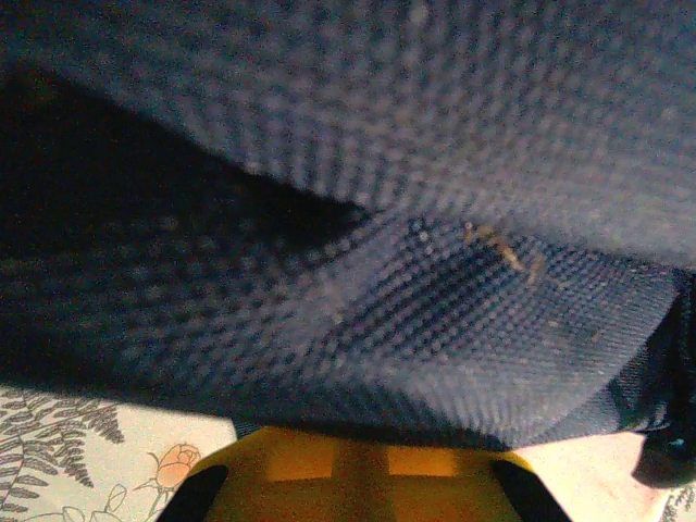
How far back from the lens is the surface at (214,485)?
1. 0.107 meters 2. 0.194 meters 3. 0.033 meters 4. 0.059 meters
4.
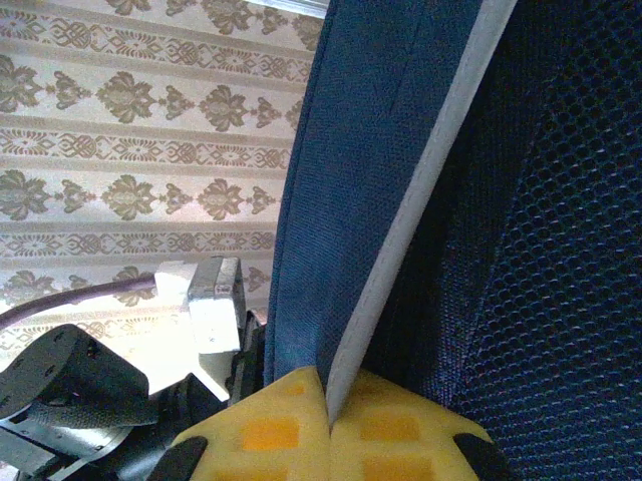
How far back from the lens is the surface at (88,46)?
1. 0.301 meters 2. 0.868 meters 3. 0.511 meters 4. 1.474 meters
3.
